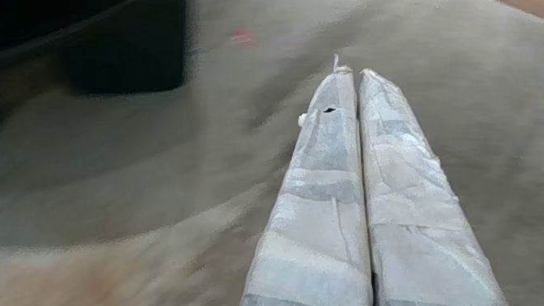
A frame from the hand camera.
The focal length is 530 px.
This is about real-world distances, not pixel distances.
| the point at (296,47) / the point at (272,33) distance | 74 mm |
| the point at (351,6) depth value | 1240 mm |
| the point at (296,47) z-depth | 1134 mm |
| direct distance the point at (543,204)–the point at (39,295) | 797 mm |
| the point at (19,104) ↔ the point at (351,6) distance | 752 mm |
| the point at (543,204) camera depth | 861 mm |
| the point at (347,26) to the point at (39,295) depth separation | 397 mm |
